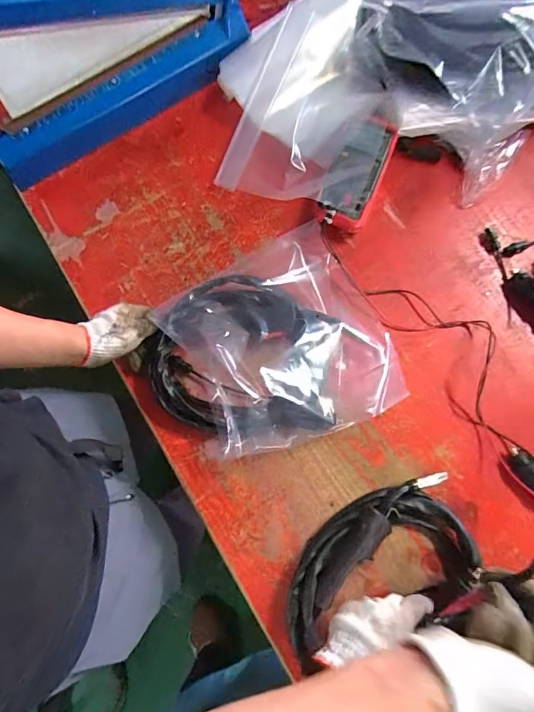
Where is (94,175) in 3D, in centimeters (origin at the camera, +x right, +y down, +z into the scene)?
(-32.8, -34.2, 79.1)

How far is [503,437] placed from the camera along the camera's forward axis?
2.124ft

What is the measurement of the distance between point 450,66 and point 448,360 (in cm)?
47.0

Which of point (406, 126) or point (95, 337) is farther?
point (406, 126)

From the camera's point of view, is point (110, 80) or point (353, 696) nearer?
point (353, 696)

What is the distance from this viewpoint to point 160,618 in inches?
48.69

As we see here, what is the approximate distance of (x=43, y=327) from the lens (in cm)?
53.5

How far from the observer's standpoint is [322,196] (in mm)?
676

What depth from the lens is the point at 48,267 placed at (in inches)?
46.40

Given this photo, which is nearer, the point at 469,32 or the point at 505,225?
the point at 469,32

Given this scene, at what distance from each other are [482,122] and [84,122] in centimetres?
66.1

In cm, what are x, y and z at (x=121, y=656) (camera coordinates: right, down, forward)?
(-18.8, 38.9, 54.7)

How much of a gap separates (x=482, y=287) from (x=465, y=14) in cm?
40.8

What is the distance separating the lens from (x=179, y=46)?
0.719m

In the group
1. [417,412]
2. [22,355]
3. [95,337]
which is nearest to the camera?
[22,355]

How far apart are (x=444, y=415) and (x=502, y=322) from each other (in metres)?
0.190

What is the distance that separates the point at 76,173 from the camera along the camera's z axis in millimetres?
789

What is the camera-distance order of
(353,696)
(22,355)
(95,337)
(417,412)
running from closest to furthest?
(353,696) < (22,355) < (95,337) < (417,412)

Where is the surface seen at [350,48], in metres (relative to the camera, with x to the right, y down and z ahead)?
(0.148, -0.541, 0.725)

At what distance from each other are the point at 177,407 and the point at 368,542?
1.128 ft

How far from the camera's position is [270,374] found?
603 mm

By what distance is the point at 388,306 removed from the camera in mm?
698

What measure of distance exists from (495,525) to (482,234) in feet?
1.570
